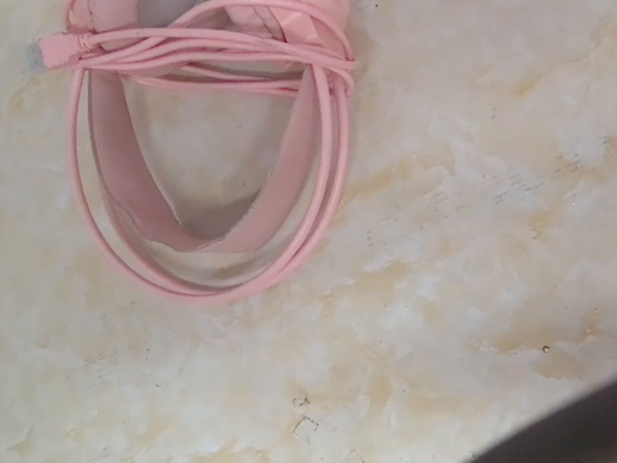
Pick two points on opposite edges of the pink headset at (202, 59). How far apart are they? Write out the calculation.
True span ≈ 17.4 cm
Opposite edges: (38, 53), (354, 66)
Apparent span = sqrt((354 - 38)^2 + (66 - 53)^2) = 316 px
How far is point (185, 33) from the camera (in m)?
0.28
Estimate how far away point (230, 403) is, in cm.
35.5
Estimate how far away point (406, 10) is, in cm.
34.6
